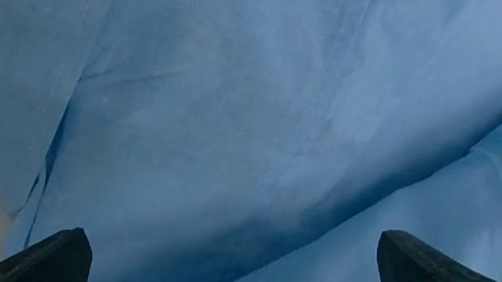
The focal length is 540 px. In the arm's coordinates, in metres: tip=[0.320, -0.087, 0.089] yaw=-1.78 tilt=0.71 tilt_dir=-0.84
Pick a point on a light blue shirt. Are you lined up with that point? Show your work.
Light blue shirt: pixel (332, 51)
Where the gripper would land, going straight down: (152, 167)
Offset right in the picture ≈ 0.081 m
Offset up in the picture ≈ 0.041 m
Picture right, in the arm's axes = (cos(yaw), sin(yaw)) = (cos(-1.78), sin(-1.78)) = (-0.208, -0.978)
Picture up, in the arm's axes = (-sin(yaw), cos(yaw)) = (0.978, -0.208)
Move = offset right × picture right + offset up × picture up = 0.081 × (-0.208, -0.978) + 0.041 × (0.978, -0.208) = (0.023, -0.088) m
Goal = tip + move = (0.320, -0.087) + (0.023, -0.088) = (0.343, -0.175) m
Length of the move = √(0.023² + (-0.088)²) = 0.091 m
Lined up (within 0.02 m)? 0.091 ≥ 0.02, so no
